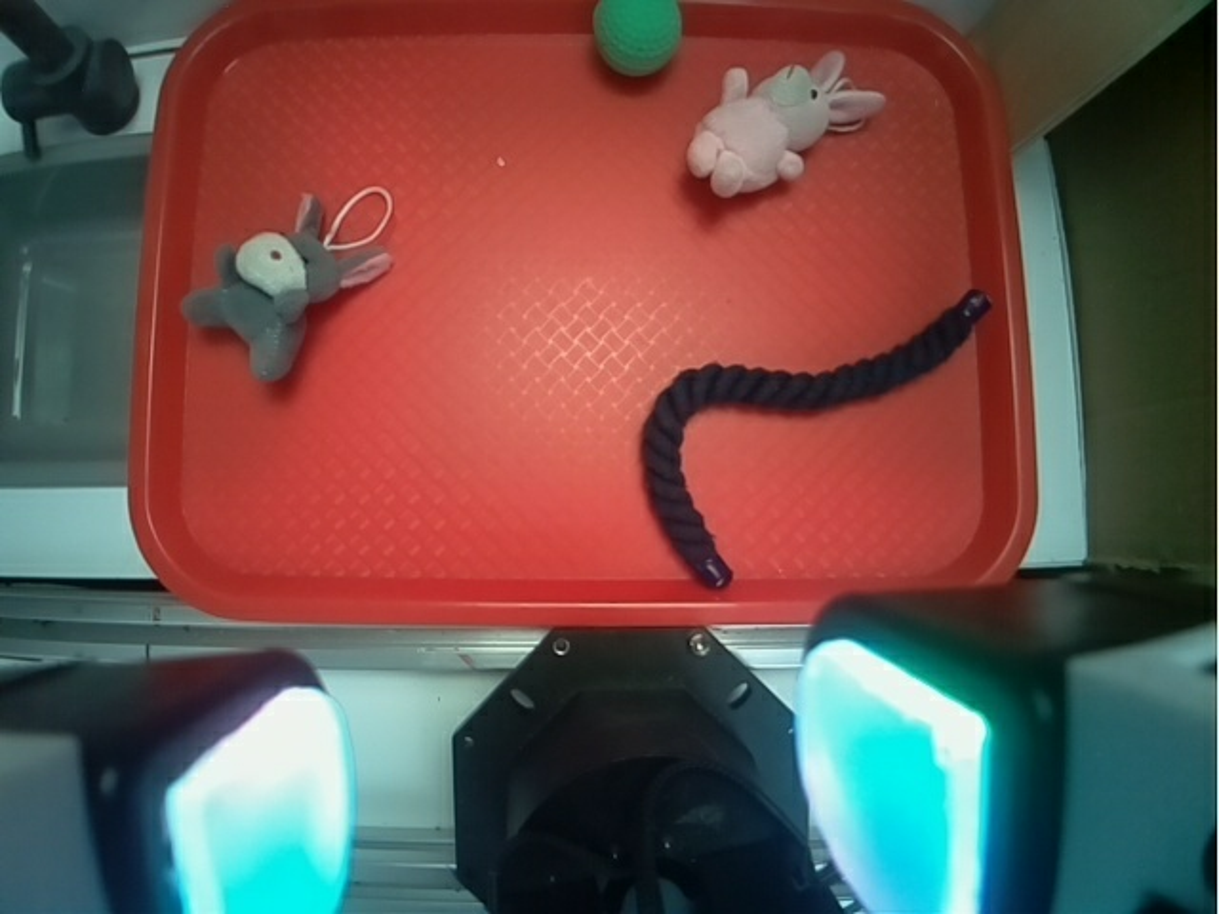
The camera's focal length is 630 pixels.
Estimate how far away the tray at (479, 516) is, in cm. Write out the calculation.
Real size ≈ 40.9 cm
Edge pixels: (139, 312), (1023, 312)
Apparent size = 1023 - 139 = 884 px
Distance = focal length · real size / apparent size = 630 · 40.9 / 884 = 29.1 cm
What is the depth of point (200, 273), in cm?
29.1
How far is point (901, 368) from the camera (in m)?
0.281
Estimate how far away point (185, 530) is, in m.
0.282
